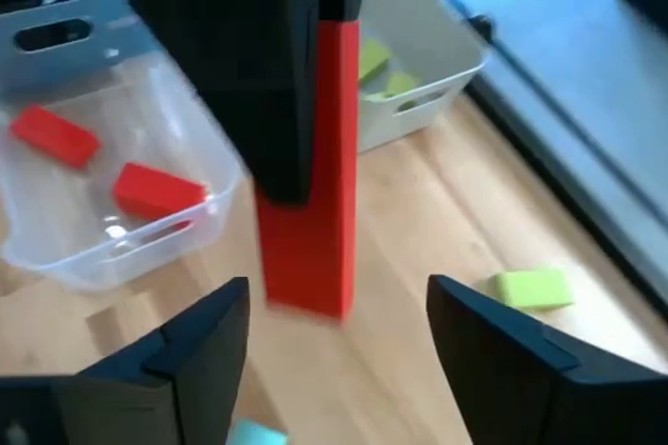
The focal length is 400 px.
- I'm trying to figure out which is closer to the gripper's fingertips, the yellow-green block @ <532, 289> or the red bar @ <306, 233>. Which is it?
- The red bar
- Would the small teal block @ <249, 427> be too far for the gripper if its fingertips can move just 40 cm? (Y/N)
- N
